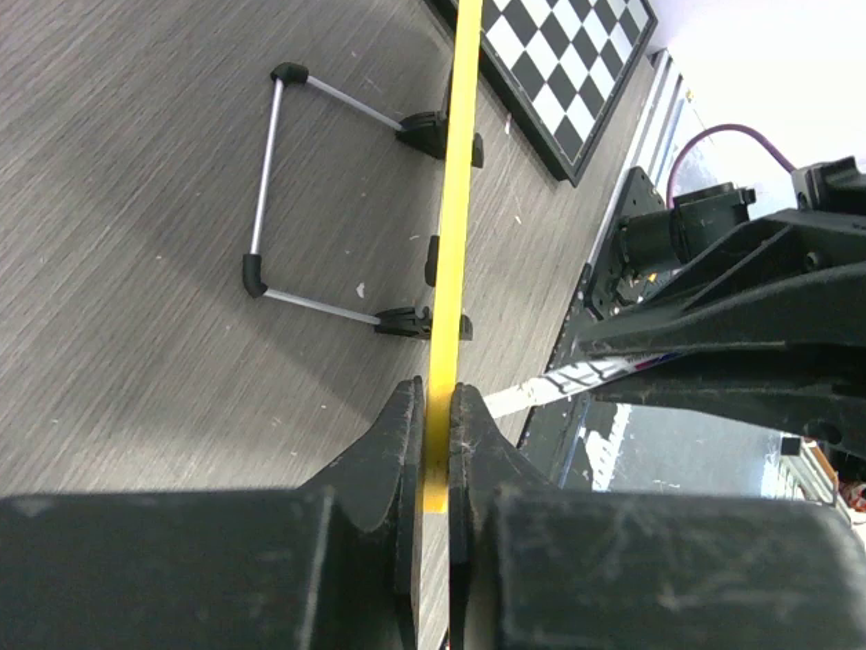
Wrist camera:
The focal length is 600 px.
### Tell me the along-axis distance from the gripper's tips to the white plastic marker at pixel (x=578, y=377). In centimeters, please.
roughly 3.7 centimeters

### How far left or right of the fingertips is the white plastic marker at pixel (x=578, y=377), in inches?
right by 2.0 inches

